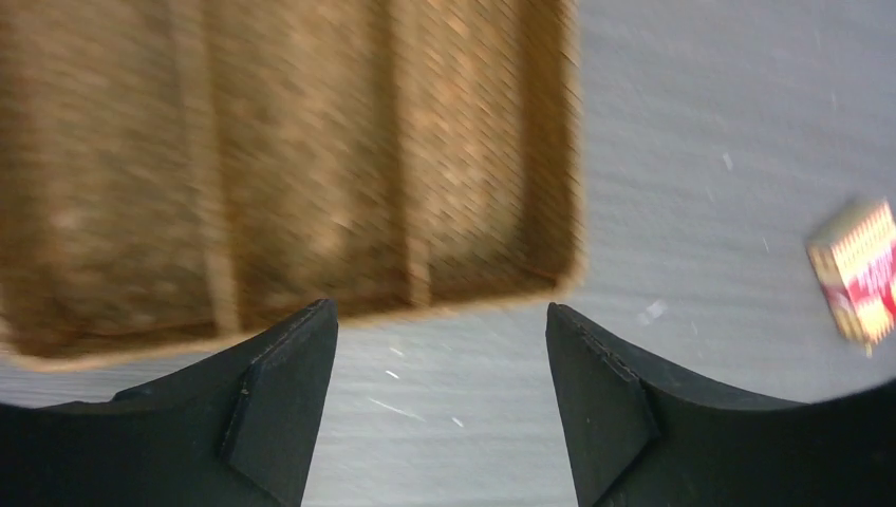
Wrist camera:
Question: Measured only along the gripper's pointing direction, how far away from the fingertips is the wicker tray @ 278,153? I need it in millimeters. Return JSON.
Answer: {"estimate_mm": 116}

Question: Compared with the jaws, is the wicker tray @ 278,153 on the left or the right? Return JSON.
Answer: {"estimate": "left"}

